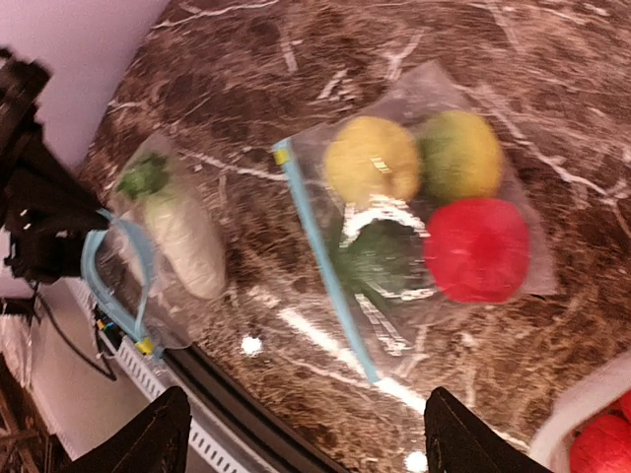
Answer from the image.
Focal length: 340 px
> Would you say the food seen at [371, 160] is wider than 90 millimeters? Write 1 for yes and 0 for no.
0
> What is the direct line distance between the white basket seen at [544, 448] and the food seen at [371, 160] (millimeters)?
251 millimeters
